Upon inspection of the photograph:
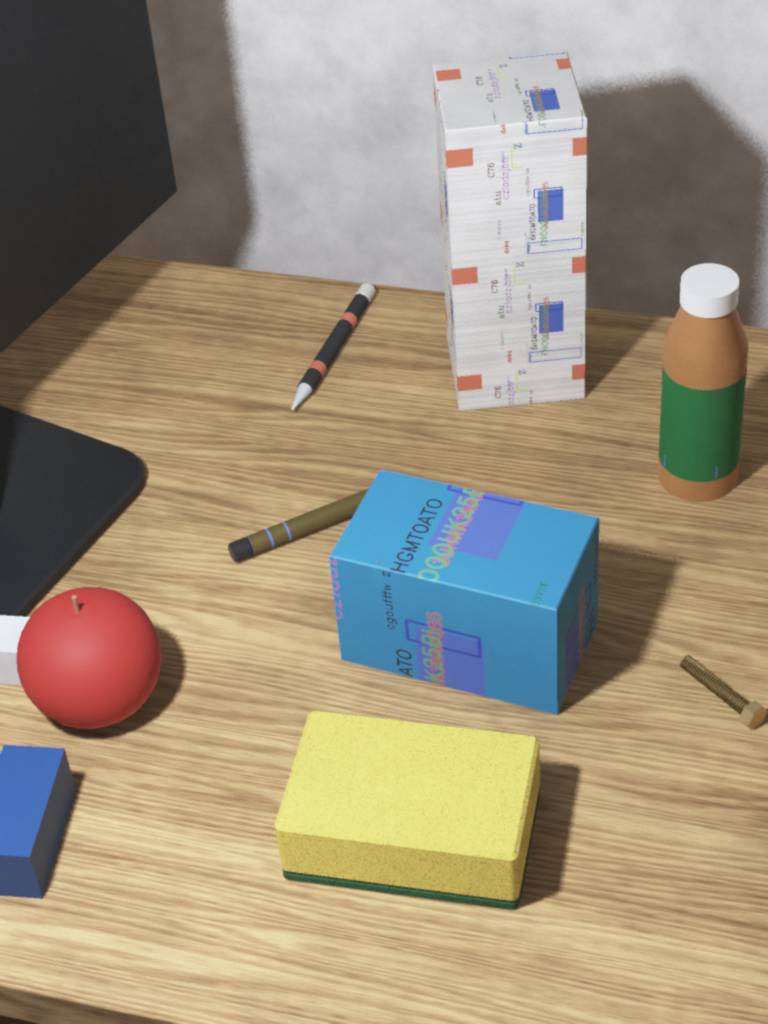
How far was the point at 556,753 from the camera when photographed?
0.95 meters

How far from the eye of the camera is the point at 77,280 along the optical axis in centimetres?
113.2

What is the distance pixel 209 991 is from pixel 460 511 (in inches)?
10.53

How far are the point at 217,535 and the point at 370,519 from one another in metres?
0.14

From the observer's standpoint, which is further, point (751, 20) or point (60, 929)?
point (751, 20)

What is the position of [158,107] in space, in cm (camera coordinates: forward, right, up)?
(115.1, -13.5, 24.2)

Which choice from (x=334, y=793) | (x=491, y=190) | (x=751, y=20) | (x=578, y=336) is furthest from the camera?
(x=751, y=20)

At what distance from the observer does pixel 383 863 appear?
88.0cm

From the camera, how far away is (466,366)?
1123 millimetres

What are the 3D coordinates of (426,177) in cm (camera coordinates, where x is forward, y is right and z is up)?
(134.9, 3.0, 23.5)

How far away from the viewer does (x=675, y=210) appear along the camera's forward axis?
4.305 ft

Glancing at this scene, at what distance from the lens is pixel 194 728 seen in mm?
978

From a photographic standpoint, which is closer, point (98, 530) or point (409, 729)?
point (409, 729)

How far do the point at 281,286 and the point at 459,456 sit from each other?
0.21 meters

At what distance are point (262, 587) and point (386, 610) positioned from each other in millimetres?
109

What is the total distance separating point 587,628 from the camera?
99.2 centimetres

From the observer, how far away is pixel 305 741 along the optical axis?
0.91 m
